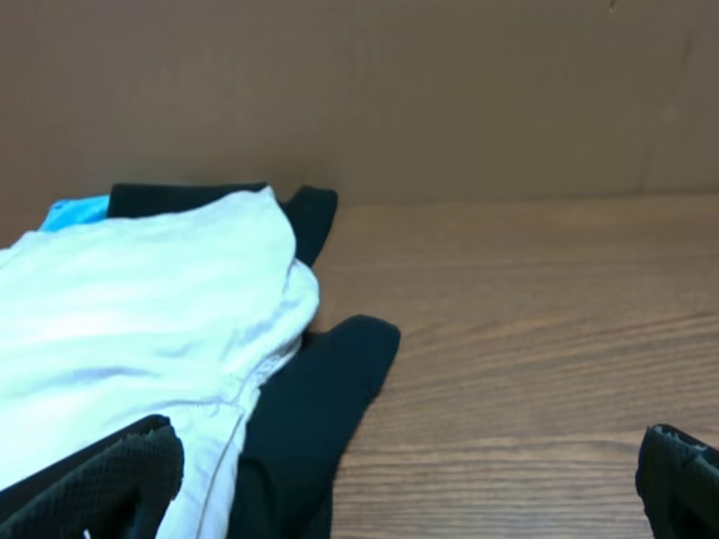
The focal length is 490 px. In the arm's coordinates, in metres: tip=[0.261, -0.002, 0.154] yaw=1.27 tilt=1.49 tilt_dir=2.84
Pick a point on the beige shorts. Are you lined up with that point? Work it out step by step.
Beige shorts: at (95, 345)
Where the gripper would land if lowered straight down: below the picture
Offset right in the picture: about -0.189 m
Offset up in the picture: about 0.161 m
Picture right, in the arm's axes = (cos(yaw), sin(yaw)) = (cos(1.27), sin(1.27)) = (0.296, 0.955)
Picture up, in the arm's axes = (-sin(yaw), cos(yaw)) = (-0.955, 0.296)
Move = offset right * picture right + offset up * picture up = -0.189 * (0.296, 0.955) + 0.161 * (-0.955, 0.296) = (-0.210, -0.133) m
Goal = tip + move = (0.261, -0.002) + (-0.210, -0.133) = (0.051, -0.135) m
Length of the move = sqrt((-0.210)^2 + (-0.133)^2) = 0.249 m
Lined up (within 0.02 m)? 0.249 >= 0.02, so no
